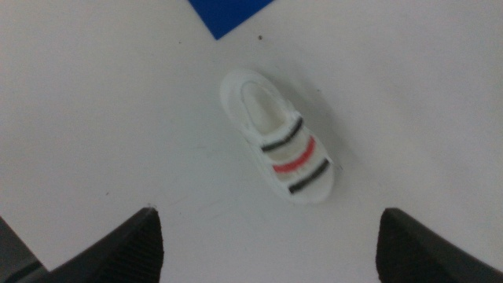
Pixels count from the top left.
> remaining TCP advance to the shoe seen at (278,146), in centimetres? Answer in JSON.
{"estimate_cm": 16.1}
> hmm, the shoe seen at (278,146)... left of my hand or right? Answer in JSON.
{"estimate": "right"}
